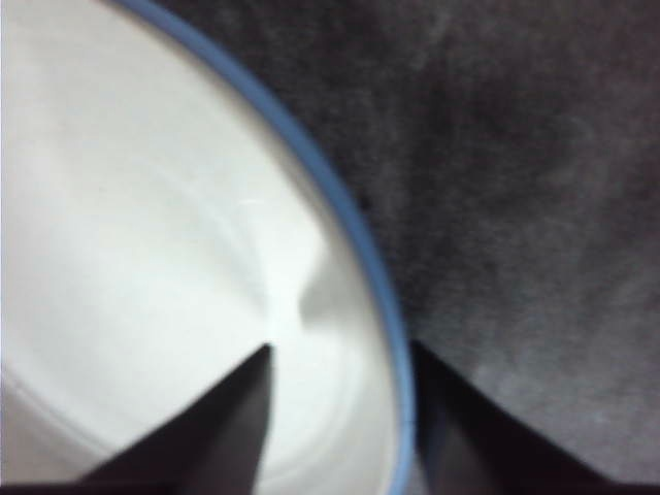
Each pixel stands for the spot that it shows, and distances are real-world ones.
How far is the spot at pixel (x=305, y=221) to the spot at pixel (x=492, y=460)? Approximately 7.1 cm.
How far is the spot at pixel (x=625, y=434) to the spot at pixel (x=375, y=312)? Approximately 6.8 cm.
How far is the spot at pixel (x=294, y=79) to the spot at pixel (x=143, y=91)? Approximately 4.2 cm.
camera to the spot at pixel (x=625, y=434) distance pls Approximately 11.5 cm.
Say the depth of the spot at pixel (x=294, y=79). Approximately 11.1 cm.
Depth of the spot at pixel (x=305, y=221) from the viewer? Approximately 12.1 cm.
